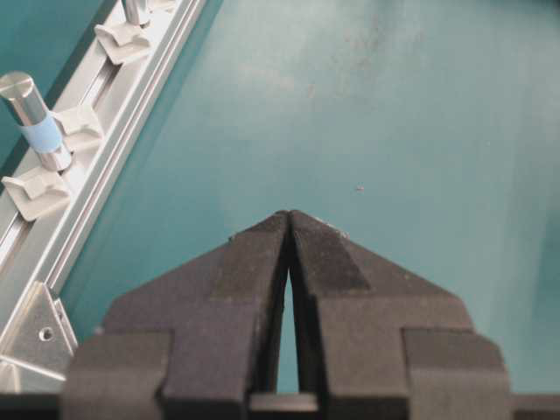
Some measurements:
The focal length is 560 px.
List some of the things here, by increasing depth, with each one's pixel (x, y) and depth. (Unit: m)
1. silver metal cylinder: [18, 91], 0.183 m
2. aluminum rail: [37, 258], 0.211 m
3. white plastic clip: [38, 192], 0.218 m
4. white plastic clip: [81, 129], 0.231 m
5. white plastic clip: [125, 43], 0.252 m

